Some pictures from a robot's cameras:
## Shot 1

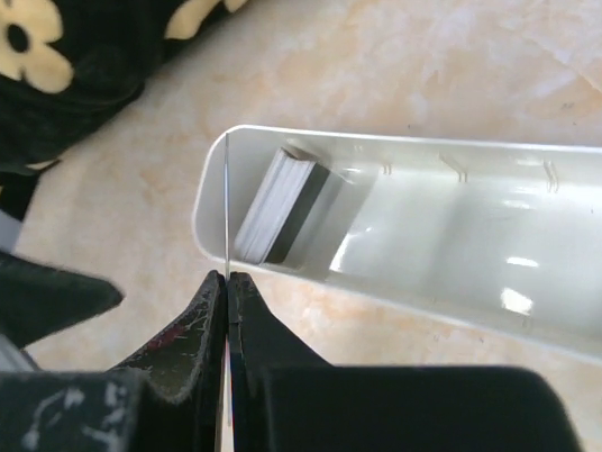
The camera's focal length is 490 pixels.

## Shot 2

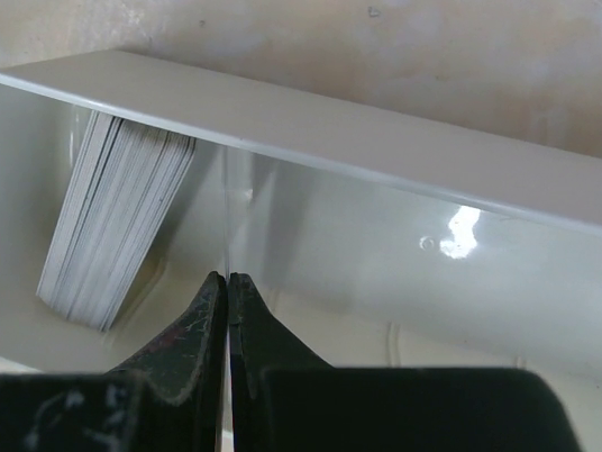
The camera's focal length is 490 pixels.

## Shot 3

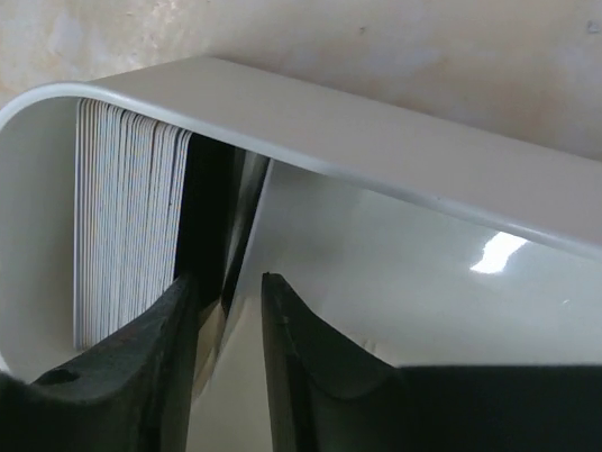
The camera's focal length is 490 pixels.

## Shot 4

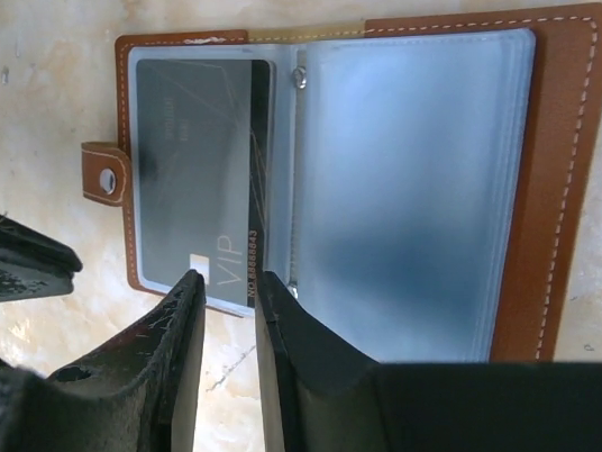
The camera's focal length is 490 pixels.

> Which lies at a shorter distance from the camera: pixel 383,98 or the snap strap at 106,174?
Pixel 383,98.
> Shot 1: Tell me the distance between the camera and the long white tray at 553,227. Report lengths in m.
0.323 m.
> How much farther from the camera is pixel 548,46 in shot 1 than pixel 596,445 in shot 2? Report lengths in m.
0.139 m.
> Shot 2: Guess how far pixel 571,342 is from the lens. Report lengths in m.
0.218 m.
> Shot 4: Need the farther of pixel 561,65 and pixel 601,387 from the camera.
Pixel 561,65.
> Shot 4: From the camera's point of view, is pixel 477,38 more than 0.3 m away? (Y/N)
N.
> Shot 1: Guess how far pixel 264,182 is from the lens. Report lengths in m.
0.372 m.
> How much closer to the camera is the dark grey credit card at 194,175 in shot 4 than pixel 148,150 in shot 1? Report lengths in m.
0.351 m.
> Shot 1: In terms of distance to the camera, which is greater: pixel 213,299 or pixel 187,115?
Pixel 187,115.
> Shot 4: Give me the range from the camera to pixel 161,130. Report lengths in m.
0.172 m.
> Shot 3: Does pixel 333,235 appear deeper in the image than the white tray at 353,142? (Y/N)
Y.
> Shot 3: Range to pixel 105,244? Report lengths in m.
0.132 m.
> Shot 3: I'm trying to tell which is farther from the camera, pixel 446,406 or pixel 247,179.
Pixel 247,179.
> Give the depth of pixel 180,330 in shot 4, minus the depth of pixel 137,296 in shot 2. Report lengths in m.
-0.104 m.
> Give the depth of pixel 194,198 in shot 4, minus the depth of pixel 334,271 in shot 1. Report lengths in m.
-0.217 m.
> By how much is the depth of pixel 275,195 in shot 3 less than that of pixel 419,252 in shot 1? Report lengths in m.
0.178 m.
